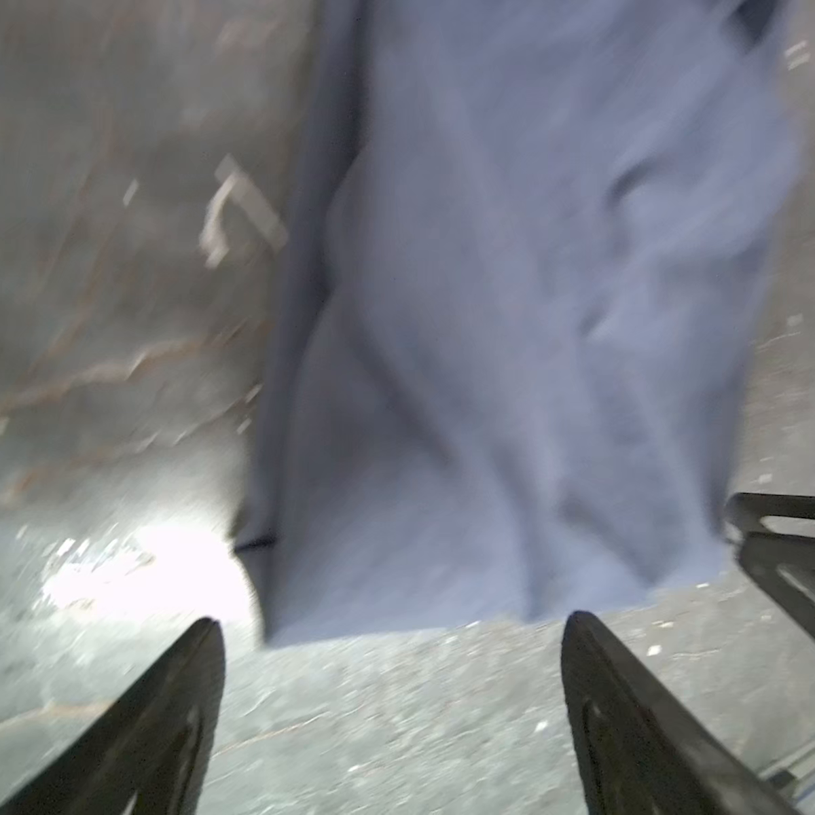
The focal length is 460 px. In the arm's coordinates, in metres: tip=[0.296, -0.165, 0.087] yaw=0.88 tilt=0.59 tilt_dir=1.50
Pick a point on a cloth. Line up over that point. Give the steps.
Cloth: pixel (547, 168)
Spot straight below the gripper: (290, 531)
Error right in the picture: about 0.074 m
Error up in the picture: about 0.109 m
Picture right, in the arm's axes = (cos(yaw), sin(yaw)) = (cos(0.88), sin(0.88)) = (0.637, 0.771)
Picture up, in the arm's axes = (-sin(yaw), cos(yaw)) = (-0.771, 0.637)
Move = error right * picture right + error up * picture up = 0.074 * (0.637, 0.771) + 0.109 * (-0.771, 0.637) = (-0.037, 0.126) m
Goal = tip + move = (0.296, -0.165) + (-0.037, 0.126) = (0.259, -0.039) m
Distance to move = sqrt((-0.037)^2 + 0.126^2) = 0.131 m
Lined up already (within 0.02 m)? 0.131 >= 0.02, so no
